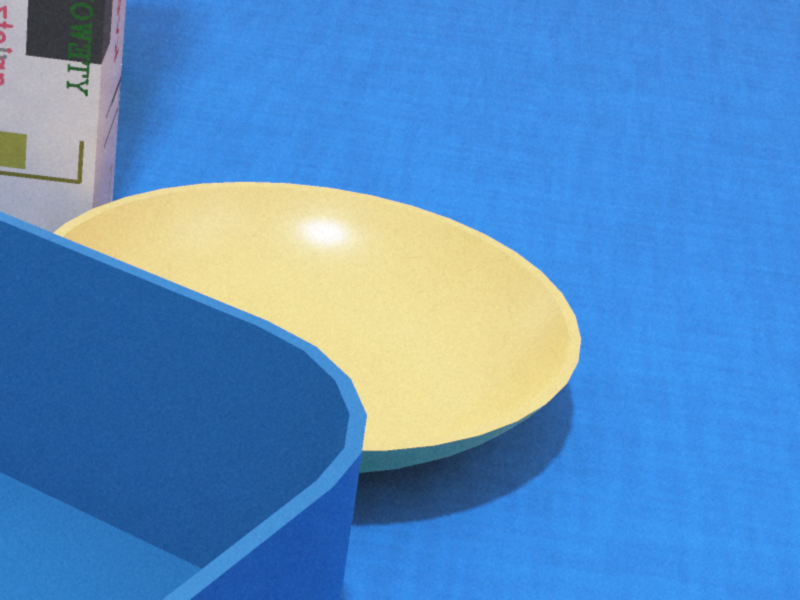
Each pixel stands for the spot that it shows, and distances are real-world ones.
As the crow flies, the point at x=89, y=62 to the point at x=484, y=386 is 0.133 m.
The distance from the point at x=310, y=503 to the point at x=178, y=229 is 0.211 m.
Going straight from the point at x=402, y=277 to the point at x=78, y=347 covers 0.141 m.
